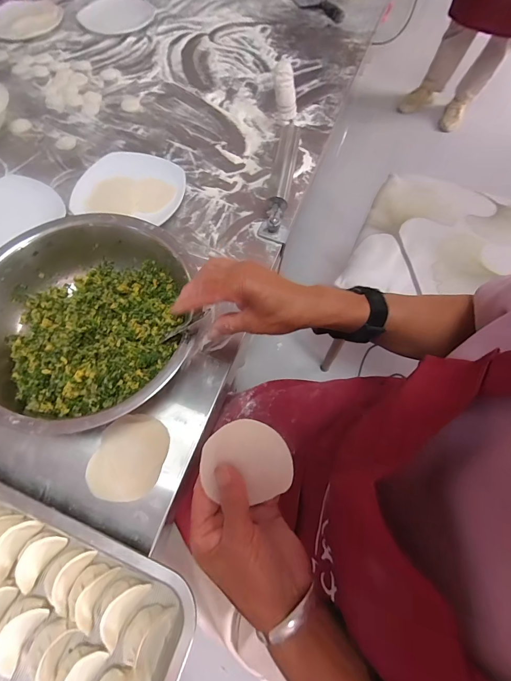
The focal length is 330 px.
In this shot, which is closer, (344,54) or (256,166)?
(256,166)

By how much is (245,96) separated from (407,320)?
0.663 metres

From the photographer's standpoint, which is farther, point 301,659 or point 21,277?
point 21,277

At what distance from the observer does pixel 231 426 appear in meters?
0.294

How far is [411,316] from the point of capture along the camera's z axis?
34.7 cm

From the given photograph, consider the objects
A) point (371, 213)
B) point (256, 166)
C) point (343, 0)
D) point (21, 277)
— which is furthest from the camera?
point (343, 0)

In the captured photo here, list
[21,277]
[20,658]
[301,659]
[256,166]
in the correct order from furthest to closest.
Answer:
[256,166] → [21,277] → [20,658] → [301,659]

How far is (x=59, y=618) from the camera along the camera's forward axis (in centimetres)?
31.9

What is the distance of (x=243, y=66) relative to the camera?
30.70 inches

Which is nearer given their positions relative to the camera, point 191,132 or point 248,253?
point 248,253

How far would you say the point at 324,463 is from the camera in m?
0.378

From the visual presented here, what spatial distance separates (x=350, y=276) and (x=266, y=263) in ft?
0.848

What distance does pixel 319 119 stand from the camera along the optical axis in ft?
2.255

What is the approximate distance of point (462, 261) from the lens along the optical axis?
26.64 inches

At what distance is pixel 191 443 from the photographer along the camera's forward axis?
40.6cm

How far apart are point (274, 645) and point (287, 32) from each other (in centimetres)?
121.6

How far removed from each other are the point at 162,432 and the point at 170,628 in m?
0.186

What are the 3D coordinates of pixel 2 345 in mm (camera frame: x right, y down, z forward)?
(-327, 6, 410)

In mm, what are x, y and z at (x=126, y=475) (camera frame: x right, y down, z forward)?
(-151, 155, 384)

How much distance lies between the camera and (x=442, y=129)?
1766 millimetres

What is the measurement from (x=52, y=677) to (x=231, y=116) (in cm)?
87.9

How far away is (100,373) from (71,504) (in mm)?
156

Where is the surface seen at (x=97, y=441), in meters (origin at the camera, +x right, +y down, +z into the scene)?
(-0.198, 0.124, 0.407)
